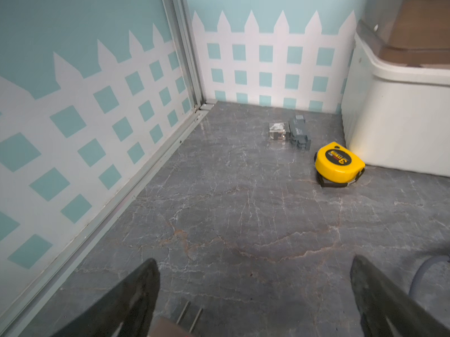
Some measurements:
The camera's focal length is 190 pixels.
In the photo, does the yellow tape measure appear to the left of the hand? Yes or no?
Answer:
No
Question for the scene: gripper goes 100 mm ahead in its facing direction — is the yellow tape measure still beyond it? Yes or no?
Answer:
Yes
